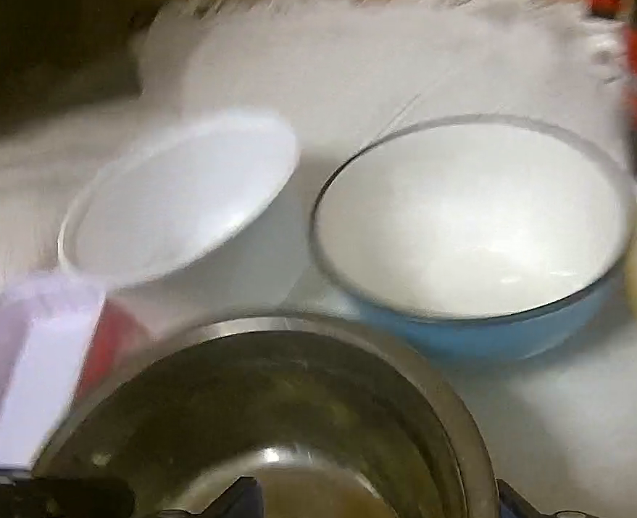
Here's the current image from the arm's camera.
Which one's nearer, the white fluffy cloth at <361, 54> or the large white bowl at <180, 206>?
large white bowl

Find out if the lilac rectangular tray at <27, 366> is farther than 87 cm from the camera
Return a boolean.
False

